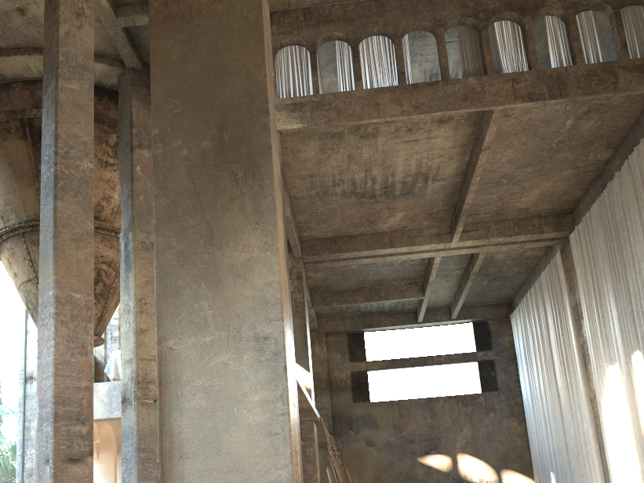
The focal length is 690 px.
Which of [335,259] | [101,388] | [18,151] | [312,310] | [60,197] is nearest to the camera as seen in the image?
[60,197]

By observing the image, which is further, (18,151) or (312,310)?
(312,310)

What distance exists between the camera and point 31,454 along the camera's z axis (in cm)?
1219

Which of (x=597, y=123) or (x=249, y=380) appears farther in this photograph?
(x=597, y=123)

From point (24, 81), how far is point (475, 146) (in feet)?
35.4

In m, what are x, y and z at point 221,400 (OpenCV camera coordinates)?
(-0.82, 1.29, 5.51)

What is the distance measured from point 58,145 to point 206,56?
1.78 m

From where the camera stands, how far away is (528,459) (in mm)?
27360

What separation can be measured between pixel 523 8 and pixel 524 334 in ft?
48.8

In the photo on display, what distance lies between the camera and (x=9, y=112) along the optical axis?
819 centimetres

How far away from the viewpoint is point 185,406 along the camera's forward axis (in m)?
5.51

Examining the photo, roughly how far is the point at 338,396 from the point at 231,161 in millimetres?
23683

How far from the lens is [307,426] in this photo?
19.2 meters

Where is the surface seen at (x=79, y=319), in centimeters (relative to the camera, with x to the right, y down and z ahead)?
(-185, 59, 519)

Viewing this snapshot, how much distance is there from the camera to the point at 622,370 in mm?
17171

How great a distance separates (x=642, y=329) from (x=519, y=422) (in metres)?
13.2

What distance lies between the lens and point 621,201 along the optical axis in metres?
16.9

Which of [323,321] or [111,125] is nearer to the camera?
[111,125]

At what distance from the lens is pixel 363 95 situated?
569 inches

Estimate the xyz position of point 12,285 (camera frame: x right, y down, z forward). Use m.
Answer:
(-25.95, 3.68, 57.50)

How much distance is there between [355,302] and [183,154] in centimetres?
2010

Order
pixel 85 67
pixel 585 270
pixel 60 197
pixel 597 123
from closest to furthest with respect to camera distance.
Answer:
pixel 60 197 → pixel 85 67 → pixel 597 123 → pixel 585 270

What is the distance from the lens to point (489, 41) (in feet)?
48.3
